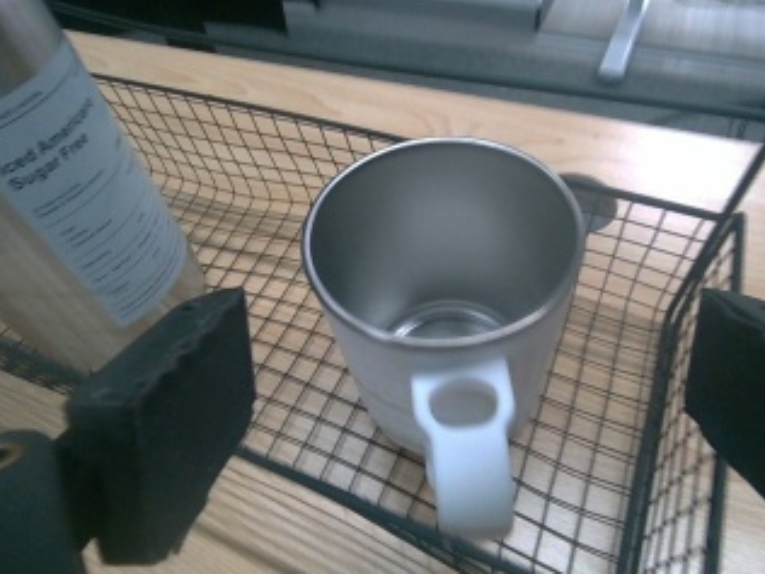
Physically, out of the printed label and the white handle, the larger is the printed label.
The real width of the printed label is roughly 4.9 cm.
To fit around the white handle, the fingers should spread 2.0 cm.
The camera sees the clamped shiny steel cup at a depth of 22.1 cm.
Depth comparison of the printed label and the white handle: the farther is the printed label.
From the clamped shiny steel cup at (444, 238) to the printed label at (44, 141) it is 14.7 cm.
